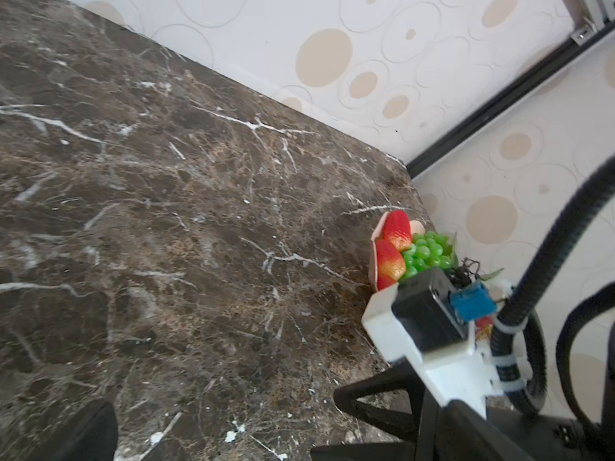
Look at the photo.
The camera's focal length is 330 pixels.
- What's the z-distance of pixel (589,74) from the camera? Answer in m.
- Approximately 0.709 meters.
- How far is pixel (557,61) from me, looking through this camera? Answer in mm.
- Approximately 726 millimeters.
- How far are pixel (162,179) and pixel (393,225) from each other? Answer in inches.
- Approximately 12.9 inches.
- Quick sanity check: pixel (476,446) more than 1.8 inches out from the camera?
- Yep.
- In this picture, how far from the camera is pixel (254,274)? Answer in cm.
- Approximately 38.3 centimeters.
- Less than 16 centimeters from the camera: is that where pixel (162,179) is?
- Nope.
